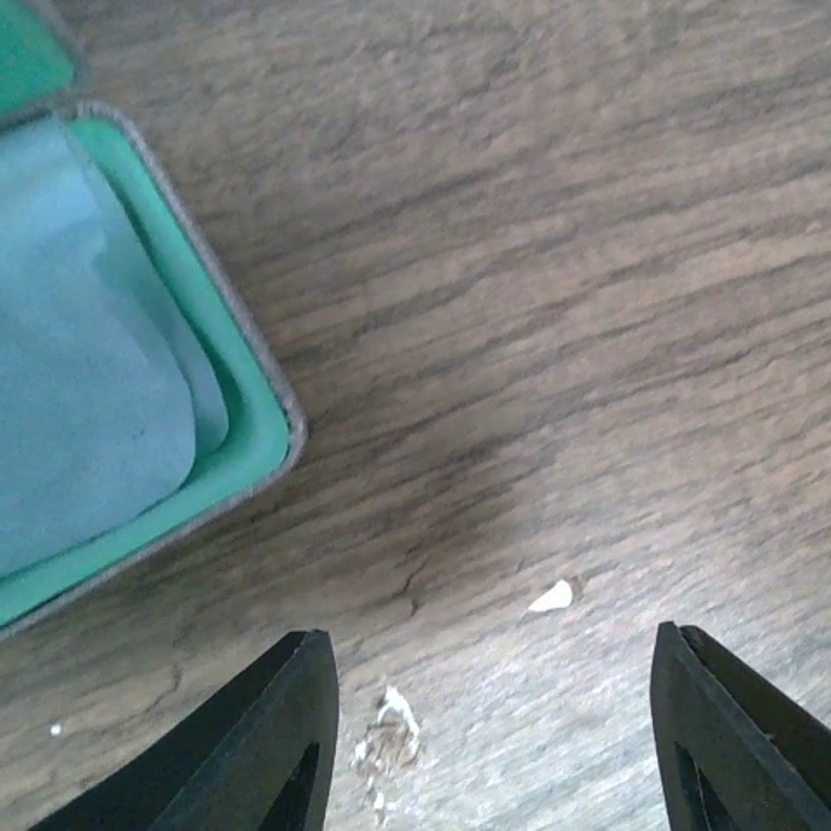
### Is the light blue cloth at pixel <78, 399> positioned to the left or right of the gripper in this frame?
From the hand's current position, the light blue cloth is to the left.

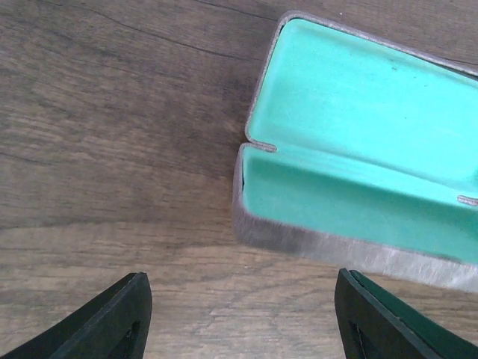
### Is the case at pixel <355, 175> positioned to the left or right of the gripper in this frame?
From the hand's current position, the case at pixel <355, 175> is to the right.

